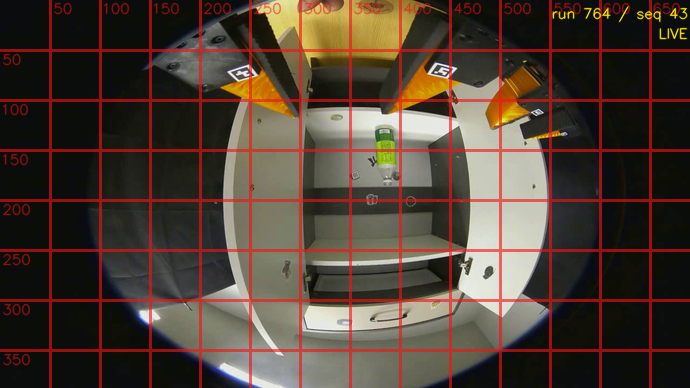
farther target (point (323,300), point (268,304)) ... point (323,300)
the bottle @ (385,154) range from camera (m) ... 0.52
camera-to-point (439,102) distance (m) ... 0.51
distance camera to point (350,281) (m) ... 0.59
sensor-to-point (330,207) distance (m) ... 0.73
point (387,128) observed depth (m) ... 0.53
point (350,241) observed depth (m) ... 0.66
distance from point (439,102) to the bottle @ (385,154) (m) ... 0.35
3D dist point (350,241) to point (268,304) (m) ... 0.50
